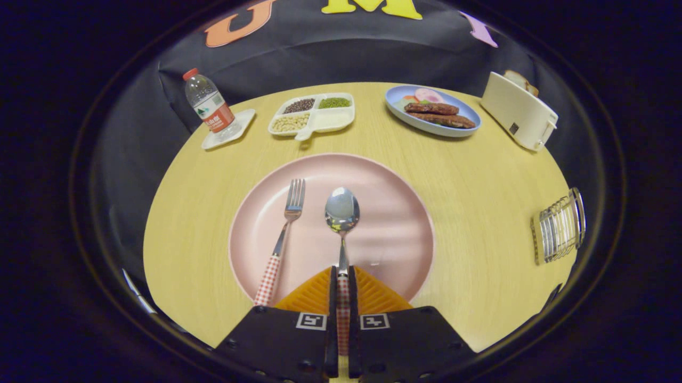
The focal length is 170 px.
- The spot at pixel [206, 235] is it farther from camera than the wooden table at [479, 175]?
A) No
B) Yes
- A
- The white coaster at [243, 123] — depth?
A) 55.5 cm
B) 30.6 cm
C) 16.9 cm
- B
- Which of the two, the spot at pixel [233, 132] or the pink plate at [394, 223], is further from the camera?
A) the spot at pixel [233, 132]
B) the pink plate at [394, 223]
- A
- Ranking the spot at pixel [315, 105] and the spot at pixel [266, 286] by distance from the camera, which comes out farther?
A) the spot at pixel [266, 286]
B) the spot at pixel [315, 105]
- B
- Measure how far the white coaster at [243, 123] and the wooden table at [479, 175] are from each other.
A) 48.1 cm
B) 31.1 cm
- A
